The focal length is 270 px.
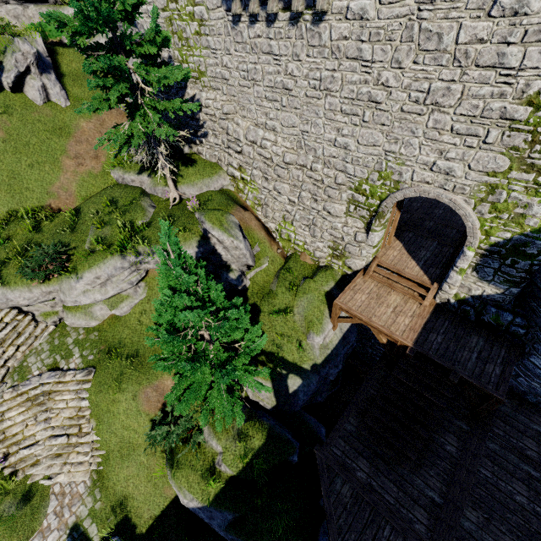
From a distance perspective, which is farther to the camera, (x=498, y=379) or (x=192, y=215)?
(x=192, y=215)

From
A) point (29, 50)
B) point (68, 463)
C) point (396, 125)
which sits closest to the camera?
point (396, 125)

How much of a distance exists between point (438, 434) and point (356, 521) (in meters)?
4.03

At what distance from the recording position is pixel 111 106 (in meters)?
9.66

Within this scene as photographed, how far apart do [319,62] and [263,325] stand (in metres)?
10.1

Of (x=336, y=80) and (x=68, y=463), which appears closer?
(x=336, y=80)

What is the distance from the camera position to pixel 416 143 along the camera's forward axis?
8289mm

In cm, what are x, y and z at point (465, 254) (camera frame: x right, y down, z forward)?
(652, -52, 905)

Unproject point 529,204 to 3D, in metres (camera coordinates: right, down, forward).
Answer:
(7.01, -1.77, 7.32)

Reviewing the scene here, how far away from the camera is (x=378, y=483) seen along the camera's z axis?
8.73 metres

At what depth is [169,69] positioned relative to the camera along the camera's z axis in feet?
32.9

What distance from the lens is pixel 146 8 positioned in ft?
41.2

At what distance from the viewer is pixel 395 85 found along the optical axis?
25.6ft

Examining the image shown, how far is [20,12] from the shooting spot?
17.7 metres

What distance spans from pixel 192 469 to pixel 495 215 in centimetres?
1310

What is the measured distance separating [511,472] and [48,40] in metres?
32.0

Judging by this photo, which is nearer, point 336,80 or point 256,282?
point 336,80

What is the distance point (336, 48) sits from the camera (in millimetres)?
8258

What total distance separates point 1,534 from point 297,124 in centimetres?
1824

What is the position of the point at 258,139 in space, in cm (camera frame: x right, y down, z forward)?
(-55, -582, 1206)

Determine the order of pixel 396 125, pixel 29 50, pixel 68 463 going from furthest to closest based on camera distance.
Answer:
pixel 29 50
pixel 68 463
pixel 396 125

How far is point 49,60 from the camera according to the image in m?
16.5

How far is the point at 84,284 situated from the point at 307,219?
33.3 feet
